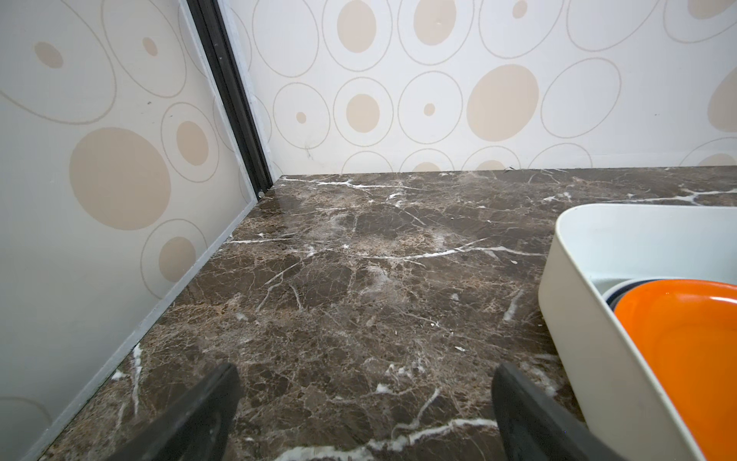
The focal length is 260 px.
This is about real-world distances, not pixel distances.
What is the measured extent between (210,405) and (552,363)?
0.736 ft

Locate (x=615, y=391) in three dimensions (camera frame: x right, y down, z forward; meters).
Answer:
(0.123, 0.074, 0.127)

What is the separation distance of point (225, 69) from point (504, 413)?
0.52 metres

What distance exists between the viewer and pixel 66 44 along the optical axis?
0.798 ft

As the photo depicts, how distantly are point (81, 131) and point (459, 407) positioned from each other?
1.332 ft

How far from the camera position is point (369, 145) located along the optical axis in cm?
47.4

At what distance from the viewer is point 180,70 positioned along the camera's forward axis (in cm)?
36.4

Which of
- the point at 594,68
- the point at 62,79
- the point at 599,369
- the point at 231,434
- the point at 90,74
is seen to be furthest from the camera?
the point at 594,68

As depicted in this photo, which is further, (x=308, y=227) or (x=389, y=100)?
(x=389, y=100)

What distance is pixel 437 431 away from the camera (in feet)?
0.55

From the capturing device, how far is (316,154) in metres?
0.49

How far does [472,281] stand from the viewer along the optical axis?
10.26 inches

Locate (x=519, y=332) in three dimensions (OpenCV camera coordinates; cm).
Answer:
(12.8, 7.9, 21.5)

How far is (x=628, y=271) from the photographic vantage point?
8.96 inches

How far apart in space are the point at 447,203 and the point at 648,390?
0.29 m

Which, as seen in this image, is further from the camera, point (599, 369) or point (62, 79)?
point (62, 79)

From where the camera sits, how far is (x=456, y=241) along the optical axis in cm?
31.0
